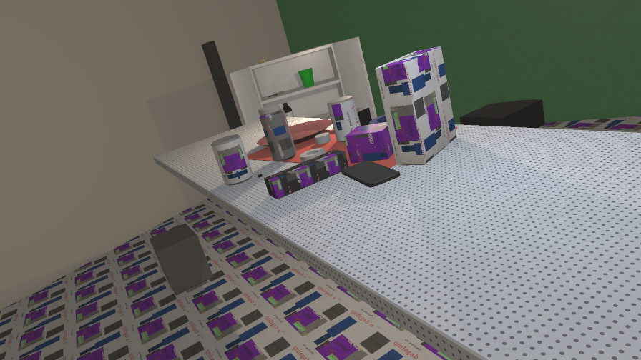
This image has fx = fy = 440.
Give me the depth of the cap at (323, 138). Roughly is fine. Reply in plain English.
The depth is 1214 mm.

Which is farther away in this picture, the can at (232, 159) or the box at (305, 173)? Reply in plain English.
It would be the can.

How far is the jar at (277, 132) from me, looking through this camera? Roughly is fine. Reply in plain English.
1123 mm or so.

